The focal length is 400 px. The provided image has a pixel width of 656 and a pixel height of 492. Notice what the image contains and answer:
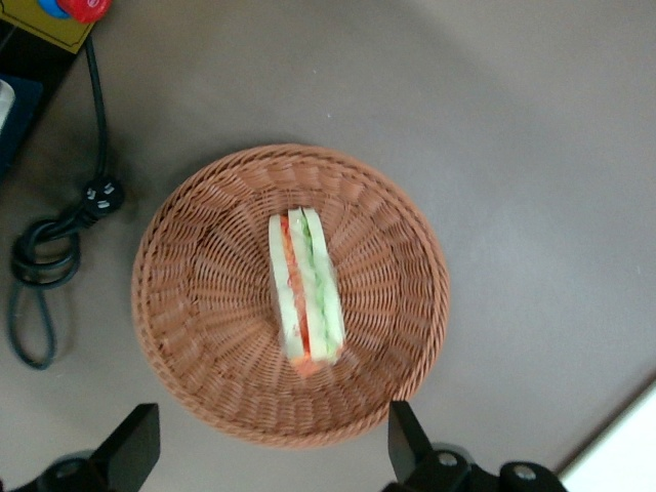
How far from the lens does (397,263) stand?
408 millimetres

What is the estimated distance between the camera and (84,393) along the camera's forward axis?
0.436 metres

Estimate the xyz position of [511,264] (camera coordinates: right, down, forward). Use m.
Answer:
(0.194, 0.015, 0.423)

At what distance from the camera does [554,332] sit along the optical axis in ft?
1.443

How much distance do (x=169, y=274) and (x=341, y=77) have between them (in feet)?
0.826

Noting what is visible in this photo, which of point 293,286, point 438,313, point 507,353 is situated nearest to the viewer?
point 293,286

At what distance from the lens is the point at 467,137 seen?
397 mm

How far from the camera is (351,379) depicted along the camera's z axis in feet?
1.390

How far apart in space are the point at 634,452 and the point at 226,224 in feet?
1.764

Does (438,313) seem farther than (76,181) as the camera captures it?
No

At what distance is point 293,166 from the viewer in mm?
353

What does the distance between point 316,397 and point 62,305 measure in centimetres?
28.5

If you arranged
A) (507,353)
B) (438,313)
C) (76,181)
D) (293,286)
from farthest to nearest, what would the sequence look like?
(507,353)
(76,181)
(438,313)
(293,286)

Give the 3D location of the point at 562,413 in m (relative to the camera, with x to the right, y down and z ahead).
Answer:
(0.269, 0.189, 0.459)

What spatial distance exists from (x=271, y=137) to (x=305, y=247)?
0.396 ft

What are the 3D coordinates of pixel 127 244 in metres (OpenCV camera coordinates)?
(-0.209, -0.007, 0.407)

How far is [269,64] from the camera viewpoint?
1.242 ft

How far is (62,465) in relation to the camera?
10.0cm

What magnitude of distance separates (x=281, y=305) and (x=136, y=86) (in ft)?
0.841

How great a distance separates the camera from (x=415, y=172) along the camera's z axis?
402mm

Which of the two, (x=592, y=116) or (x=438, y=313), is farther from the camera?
(x=592, y=116)

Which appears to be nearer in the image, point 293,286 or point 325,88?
point 293,286

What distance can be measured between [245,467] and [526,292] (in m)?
0.375
